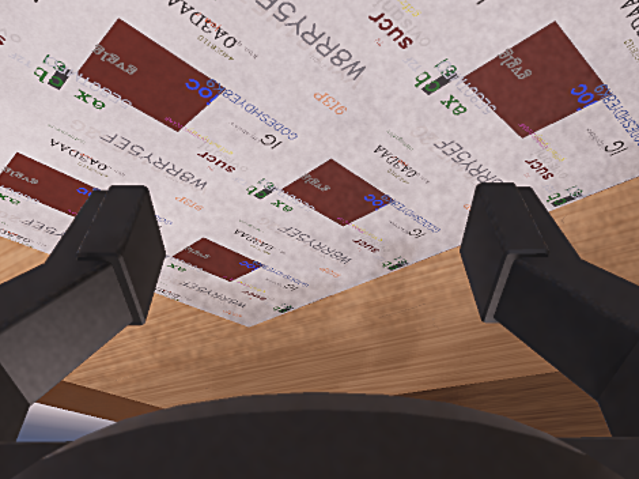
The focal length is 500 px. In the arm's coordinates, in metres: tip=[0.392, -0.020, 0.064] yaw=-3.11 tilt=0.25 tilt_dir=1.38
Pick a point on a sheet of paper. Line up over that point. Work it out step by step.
Sheet of paper: at (303, 18)
Going straight down, the gripper lands at: (319, 92)
Gap right in the image ≈ -0.004 m
Gap up in the image ≈ 0.022 m
Image right, in the arm's axes = (cos(yaw), sin(yaw)) = (cos(-3.11), sin(-3.11)) = (-1.000, -0.032)
Image up, in the arm's axes = (-sin(yaw), cos(yaw)) = (0.032, -1.000)
Move = gap right * image right + gap up * image up = -0.004 * (-1.000, -0.032) + 0.022 * (0.032, -1.000) = (0.005, -0.022) m
Goal = tip + move = (0.392, -0.020) + (0.005, -0.022) = (0.397, -0.042) m
Length of the move = sqrt(0.005^2 + (-0.022)^2) = 0.023 m
Lined up before moving (within 0.02 m)? 0.023 >= 0.02, so no
